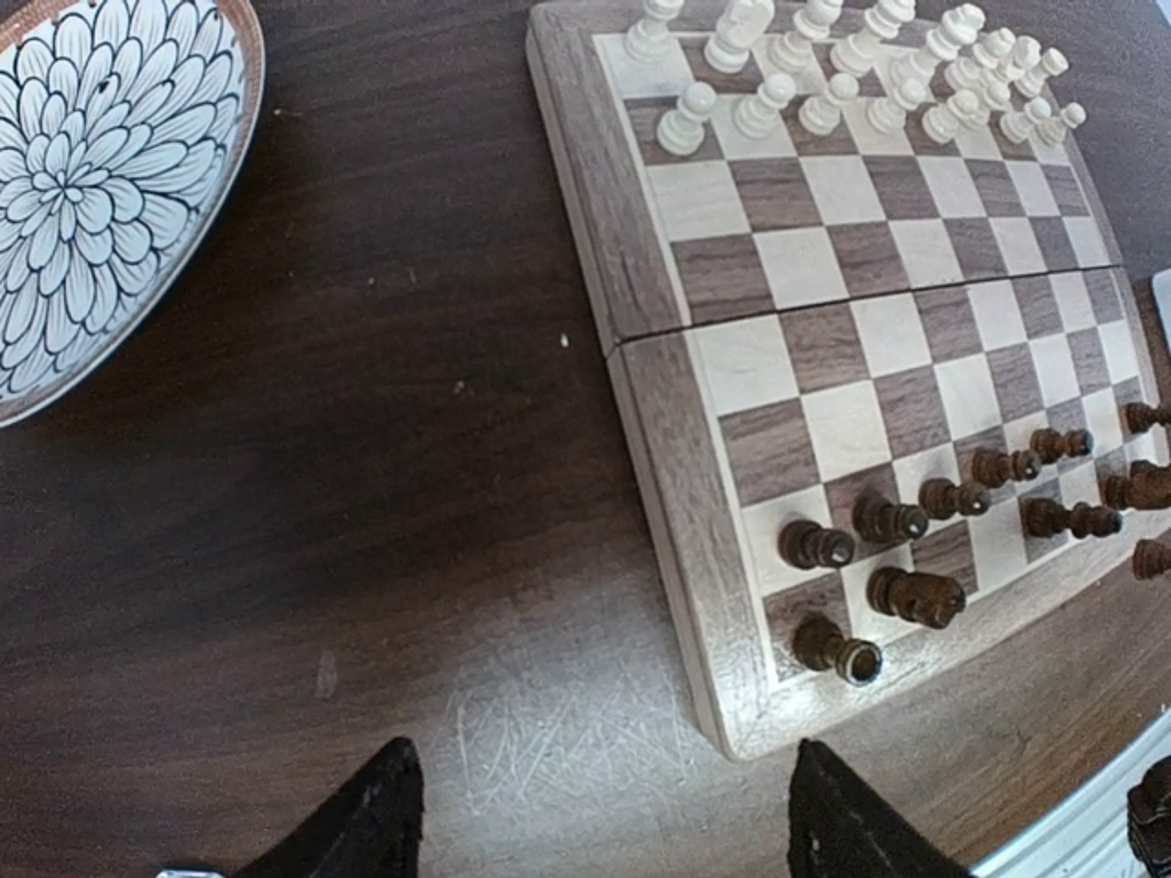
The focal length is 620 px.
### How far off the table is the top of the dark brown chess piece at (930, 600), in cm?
About 6.2 centimetres

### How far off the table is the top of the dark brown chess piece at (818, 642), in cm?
About 5.5 centimetres

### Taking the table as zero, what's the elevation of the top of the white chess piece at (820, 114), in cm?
About 5.2 centimetres

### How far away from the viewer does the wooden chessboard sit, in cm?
About 19.7 centimetres

